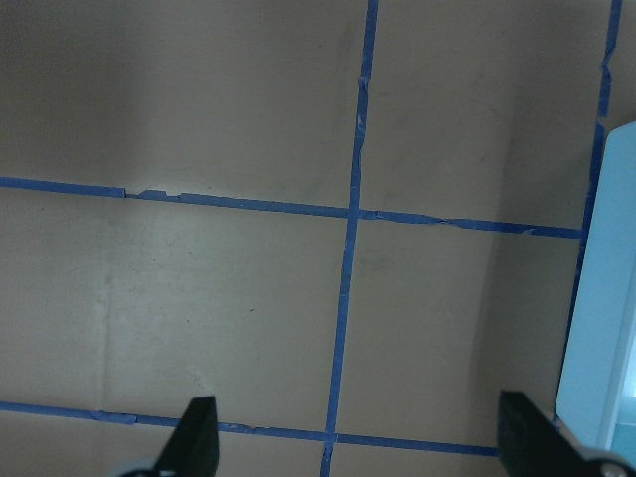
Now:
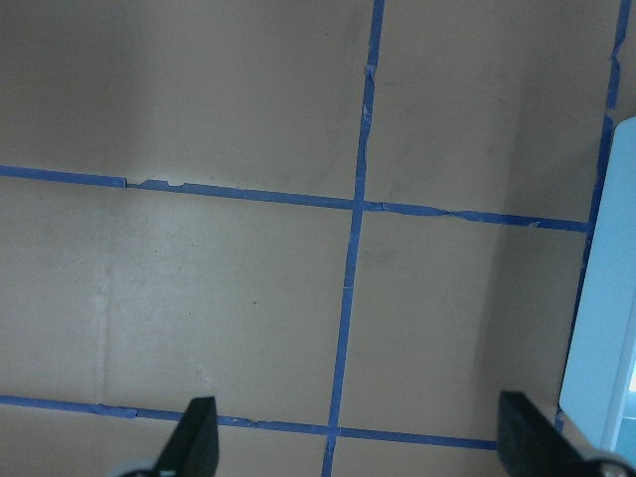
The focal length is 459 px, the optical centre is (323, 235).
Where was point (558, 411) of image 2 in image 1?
[555, 418]
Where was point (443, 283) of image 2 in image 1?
[438, 290]
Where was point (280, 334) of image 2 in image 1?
[277, 341]
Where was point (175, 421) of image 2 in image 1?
[174, 426]
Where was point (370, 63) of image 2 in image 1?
[363, 74]
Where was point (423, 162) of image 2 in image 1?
[417, 171]
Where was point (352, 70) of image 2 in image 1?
[346, 81]
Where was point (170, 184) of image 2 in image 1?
[168, 194]
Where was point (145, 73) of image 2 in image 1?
[144, 85]
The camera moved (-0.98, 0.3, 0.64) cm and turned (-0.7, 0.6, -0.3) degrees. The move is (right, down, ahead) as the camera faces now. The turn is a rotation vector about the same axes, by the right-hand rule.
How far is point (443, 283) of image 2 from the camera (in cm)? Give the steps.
Same point in image 1: (438, 290)
Lens distortion: small
Without the rotation = (438, 290) rotated by (0.7, -0.6, 0.3) degrees = (432, 285)
Parallax in x = 432 − 443 = -11 px
Pixels from centre = 432 − 323 = 109 px
Depth = (focal length × move right − pixels from centre × move ahead) ÷ parallax = (459 × (-0.98) − 109 × 0.64) ÷ (-11) = (-449.82 − 69.76) ÷ (-11) = -519.58 ÷ (-11) = 47.2 cm
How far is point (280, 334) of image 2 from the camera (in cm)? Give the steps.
Same point in image 1: (277, 341)
Lens distortion: small
Without the rotation = (277, 341) rotated by (0.7, -0.6, 0.3) degrees = (272, 335)
Parallax in x = 272 − 280 = -8 px, too small to triangulate
Estimated depth ≈ 47.6 cm
